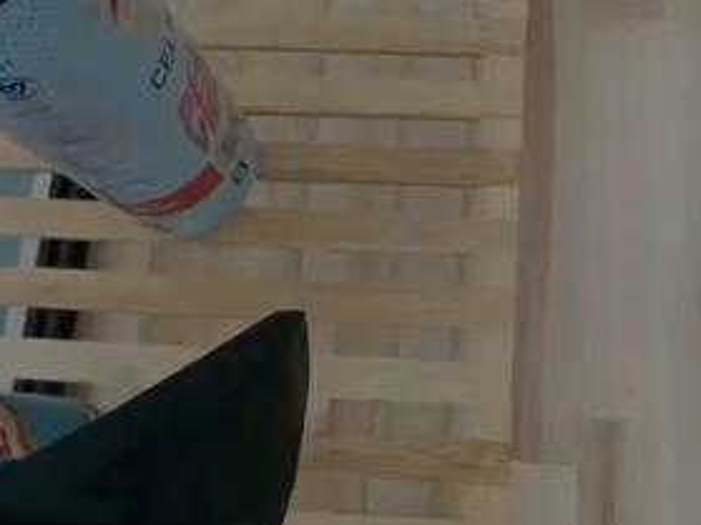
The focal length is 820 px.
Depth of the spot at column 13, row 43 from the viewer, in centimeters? It's about 18.1 cm away.
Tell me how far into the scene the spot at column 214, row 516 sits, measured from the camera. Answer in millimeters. Approximately 73 mm.
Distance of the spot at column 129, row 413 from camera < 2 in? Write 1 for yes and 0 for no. 0
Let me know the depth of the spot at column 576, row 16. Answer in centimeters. It's 48.6 cm away.
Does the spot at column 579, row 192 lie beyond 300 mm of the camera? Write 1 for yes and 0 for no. 1
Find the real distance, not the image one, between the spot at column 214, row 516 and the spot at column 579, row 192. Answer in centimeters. About 42.2 cm apart.
